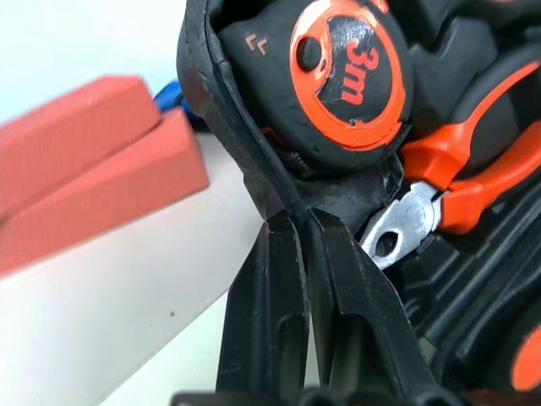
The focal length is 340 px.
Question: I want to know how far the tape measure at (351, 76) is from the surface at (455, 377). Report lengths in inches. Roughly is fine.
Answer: Around 4 in, point to point.

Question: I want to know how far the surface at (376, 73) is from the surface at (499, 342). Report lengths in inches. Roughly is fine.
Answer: Around 4 in, point to point.

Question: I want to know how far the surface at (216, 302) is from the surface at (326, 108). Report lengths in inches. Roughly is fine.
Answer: Around 4 in, point to point.

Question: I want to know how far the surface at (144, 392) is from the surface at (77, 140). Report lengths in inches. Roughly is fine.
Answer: Around 8 in, point to point.

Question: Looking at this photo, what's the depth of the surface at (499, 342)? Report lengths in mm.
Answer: Somewhere near 107 mm.

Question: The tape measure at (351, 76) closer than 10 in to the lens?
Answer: Yes

